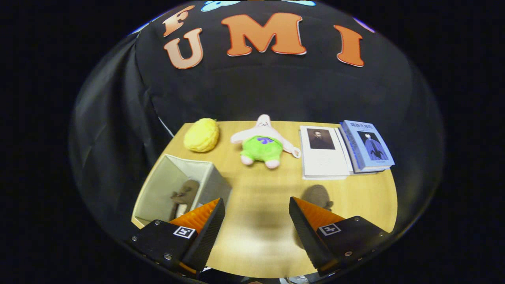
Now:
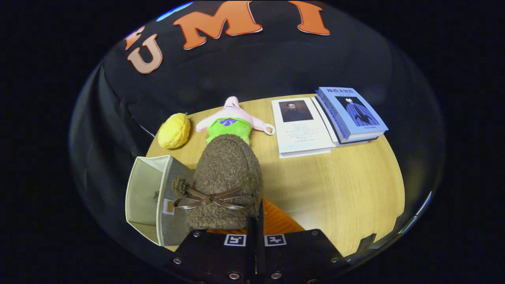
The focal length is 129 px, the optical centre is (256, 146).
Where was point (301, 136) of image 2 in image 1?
[324, 162]
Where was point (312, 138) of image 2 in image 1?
[332, 166]
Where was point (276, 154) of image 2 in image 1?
[300, 176]
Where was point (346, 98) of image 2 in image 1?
[366, 134]
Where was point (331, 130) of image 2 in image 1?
[349, 160]
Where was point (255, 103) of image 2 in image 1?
[282, 125]
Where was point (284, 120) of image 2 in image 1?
[311, 146]
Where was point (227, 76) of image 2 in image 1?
[263, 94]
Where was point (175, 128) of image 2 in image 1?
[206, 134]
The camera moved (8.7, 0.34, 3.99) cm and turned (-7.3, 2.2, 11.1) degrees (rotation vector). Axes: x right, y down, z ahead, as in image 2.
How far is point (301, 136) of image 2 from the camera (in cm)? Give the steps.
Match in image 1: (324, 162)
Lens distortion: too large to triangulate
Depth by eye ≈ 37.6 cm
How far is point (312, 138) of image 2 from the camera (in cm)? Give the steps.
Match in image 1: (332, 166)
Lens distortion: too large to triangulate
Depth by eye ≈ 36.3 cm
